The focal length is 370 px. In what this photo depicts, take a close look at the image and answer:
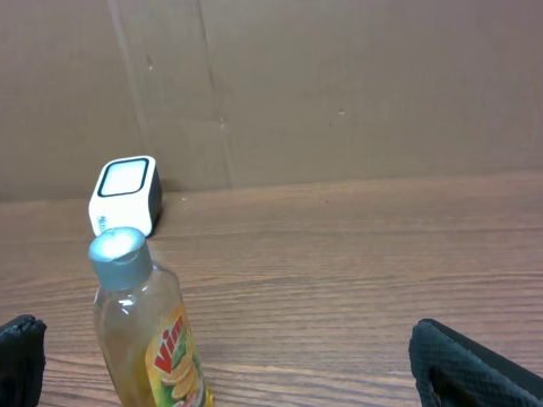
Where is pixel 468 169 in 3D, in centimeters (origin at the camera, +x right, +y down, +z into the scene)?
(30.6, -5.4, 60.2)

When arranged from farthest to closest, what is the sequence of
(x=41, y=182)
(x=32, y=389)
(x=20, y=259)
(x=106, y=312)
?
(x=41, y=182) → (x=20, y=259) → (x=106, y=312) → (x=32, y=389)

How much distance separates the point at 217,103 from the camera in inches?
23.27

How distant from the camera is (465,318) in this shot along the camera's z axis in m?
0.34

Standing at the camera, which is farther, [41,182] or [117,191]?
[41,182]

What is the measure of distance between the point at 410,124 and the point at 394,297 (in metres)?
0.31

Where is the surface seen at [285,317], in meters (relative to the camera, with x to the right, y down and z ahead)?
(0.013, 0.110, 0.358)

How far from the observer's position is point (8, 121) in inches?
25.78

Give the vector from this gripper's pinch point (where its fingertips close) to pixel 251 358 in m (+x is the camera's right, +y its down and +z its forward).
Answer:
(-0.008, 0.100, 0.223)

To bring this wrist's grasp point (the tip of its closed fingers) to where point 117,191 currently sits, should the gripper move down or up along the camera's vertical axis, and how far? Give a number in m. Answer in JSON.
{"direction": "up", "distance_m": 0.052}

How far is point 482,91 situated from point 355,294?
0.37 m

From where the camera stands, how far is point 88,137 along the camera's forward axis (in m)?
0.65

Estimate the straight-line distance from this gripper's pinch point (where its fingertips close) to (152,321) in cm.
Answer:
13.4

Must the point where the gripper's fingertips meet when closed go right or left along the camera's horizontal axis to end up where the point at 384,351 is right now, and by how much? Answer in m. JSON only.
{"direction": "right", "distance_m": 0.102}

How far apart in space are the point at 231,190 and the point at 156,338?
447 millimetres

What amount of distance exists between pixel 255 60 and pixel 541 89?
40.0 cm

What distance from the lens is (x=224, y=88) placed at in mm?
579

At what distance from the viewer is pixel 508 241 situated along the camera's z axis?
0.43m

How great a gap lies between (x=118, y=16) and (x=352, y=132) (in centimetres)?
40.8

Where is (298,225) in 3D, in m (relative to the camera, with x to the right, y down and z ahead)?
(0.035, 0.030, 0.514)

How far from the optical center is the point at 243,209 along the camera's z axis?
0.57 m

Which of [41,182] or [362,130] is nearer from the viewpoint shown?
[362,130]

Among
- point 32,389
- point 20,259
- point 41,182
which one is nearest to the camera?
point 32,389

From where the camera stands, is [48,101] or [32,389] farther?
[48,101]

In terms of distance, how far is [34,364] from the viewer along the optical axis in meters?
0.09

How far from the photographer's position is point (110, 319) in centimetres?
20.3

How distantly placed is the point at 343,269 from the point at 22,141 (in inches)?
25.66
